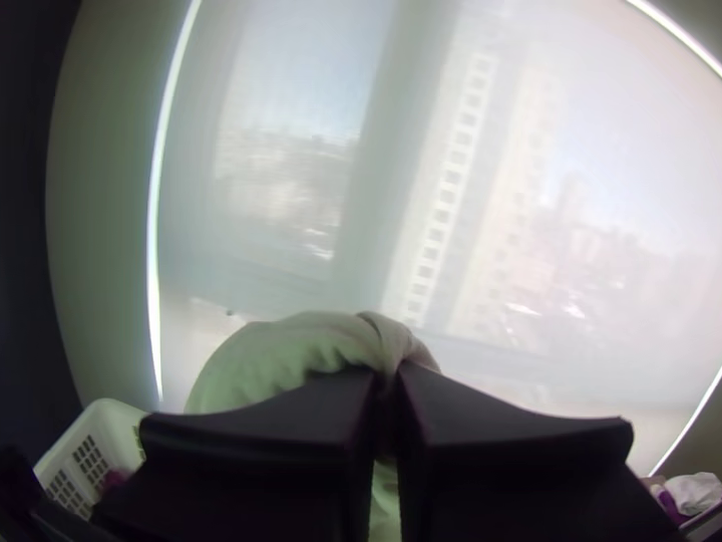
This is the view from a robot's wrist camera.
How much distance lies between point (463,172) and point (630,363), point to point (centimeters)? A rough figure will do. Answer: approx. 72 cm
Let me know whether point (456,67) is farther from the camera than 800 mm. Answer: nope
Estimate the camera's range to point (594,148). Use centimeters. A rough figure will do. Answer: approx. 60 cm
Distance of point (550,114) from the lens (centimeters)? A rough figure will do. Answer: approx. 60 cm
